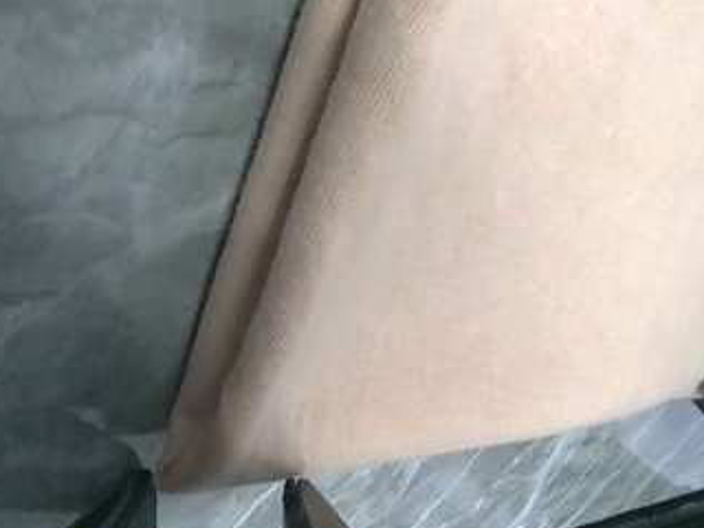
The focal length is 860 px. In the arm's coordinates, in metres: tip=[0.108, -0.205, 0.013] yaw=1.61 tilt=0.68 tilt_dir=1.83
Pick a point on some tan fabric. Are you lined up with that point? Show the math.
Tan fabric: pixel (590, 97)
Where the gripper would land if it went straight down: (206, 486)
Error right in the image: about 0.081 m
Error up in the image: about 0.050 m
Image right, in the arm's axes = (cos(yaw), sin(yaw)) = (cos(1.61), sin(1.61)) = (-0.039, 0.999)
Image up, in the arm's axes = (-sin(yaw), cos(yaw)) = (-0.999, -0.039)
Move = error right * image right + error up * image up = 0.081 * (-0.039, 0.999) + 0.050 * (-0.999, -0.039) = (-0.053, 0.079) m
New position = tip + move = (0.108, -0.205) + (-0.053, 0.079) = (0.055, -0.126) m
Distance to move = sqrt((-0.053)^2 + 0.079^2) = 0.095 m
Lined up (within 0.02 m)? 0.095 >= 0.02, so no
